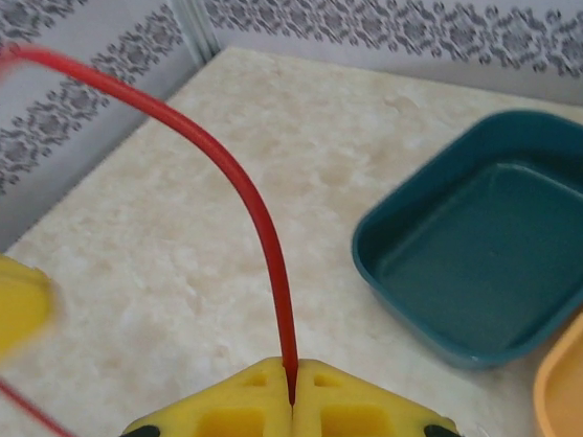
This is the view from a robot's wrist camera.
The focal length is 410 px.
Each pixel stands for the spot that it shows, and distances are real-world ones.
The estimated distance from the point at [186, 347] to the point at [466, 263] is 280 millimeters.
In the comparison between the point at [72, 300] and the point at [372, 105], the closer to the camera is the point at [72, 300].
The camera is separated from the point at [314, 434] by 61 millimeters.
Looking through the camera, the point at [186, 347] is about 402 millimeters away.
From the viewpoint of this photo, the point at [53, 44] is 565 millimeters away.
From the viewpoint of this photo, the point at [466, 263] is 385 millimeters away.
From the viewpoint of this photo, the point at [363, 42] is 577 millimeters away.
